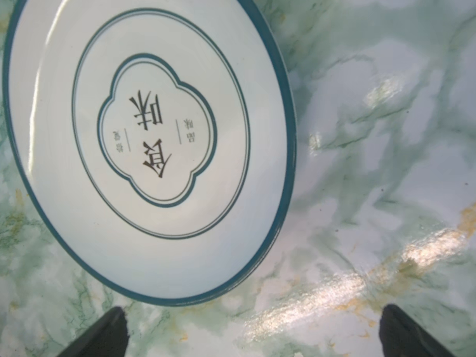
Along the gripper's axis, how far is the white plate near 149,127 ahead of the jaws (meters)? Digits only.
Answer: 0.081
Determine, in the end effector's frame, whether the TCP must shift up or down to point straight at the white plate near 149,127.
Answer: up
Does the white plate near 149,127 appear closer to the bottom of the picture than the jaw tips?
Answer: no
